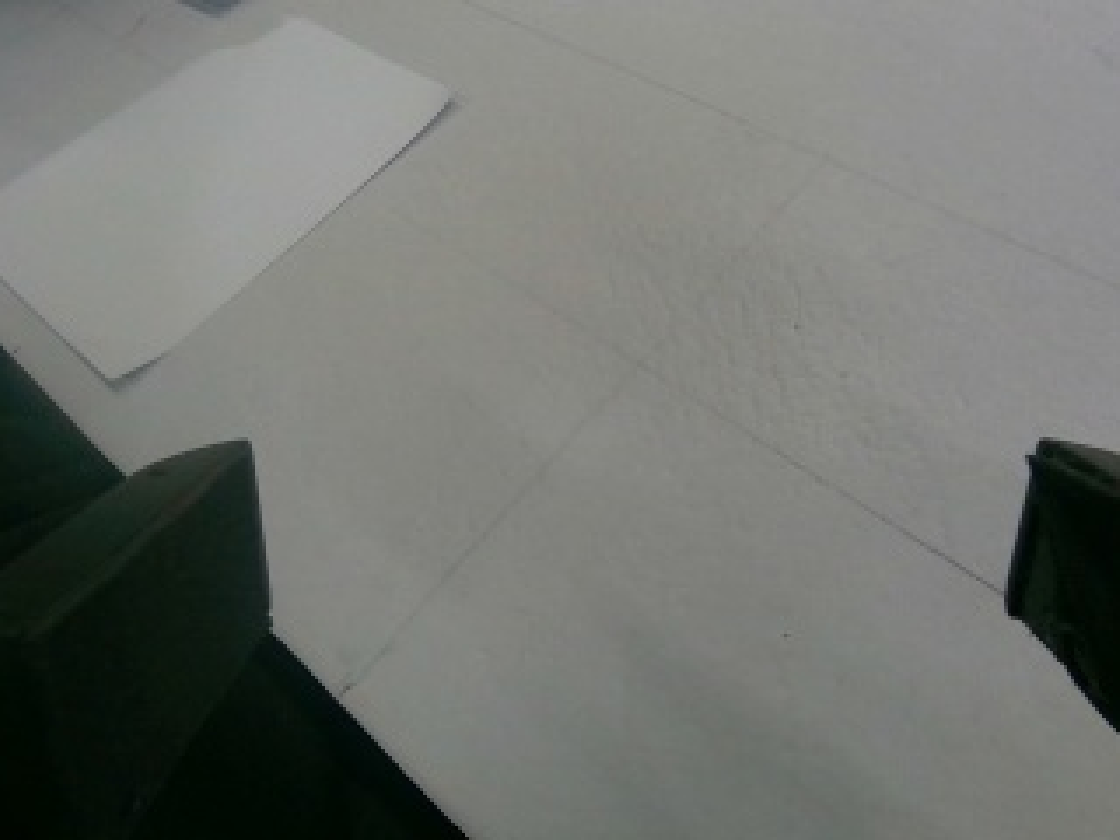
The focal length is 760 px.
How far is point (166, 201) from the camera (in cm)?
25.1
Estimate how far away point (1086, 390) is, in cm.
18.3
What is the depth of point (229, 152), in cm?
25.9
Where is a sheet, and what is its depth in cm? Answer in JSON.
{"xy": [201, 187], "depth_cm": 25.2}
